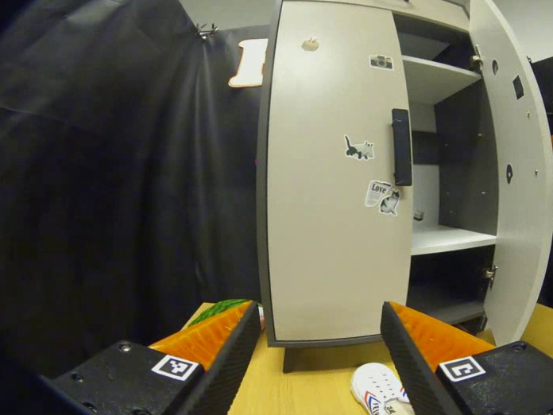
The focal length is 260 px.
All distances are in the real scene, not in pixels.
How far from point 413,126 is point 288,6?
1.753ft

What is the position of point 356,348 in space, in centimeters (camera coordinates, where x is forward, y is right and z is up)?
(50.1, 17.2, -38.9)

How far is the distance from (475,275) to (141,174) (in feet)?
3.14

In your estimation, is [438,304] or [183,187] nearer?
[438,304]

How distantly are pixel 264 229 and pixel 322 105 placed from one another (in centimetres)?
24.1

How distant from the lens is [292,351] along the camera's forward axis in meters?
0.52

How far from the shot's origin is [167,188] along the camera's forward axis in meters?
0.85

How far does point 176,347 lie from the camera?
0.293ft

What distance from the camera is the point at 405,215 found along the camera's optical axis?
37.1cm

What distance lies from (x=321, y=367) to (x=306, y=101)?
23.70 inches

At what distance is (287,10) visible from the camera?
1.174 feet

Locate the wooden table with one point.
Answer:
(298,414)

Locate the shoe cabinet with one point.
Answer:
(330, 183)

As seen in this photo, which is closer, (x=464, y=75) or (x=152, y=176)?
(x=464, y=75)

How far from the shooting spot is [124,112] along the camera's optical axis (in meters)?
0.53

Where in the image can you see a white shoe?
(380, 397)

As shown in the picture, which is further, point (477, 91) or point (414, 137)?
point (414, 137)

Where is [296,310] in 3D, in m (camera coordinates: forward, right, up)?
(0.399, 0.028, -0.199)

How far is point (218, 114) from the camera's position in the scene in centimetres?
91.6

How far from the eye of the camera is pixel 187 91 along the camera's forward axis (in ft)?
2.87
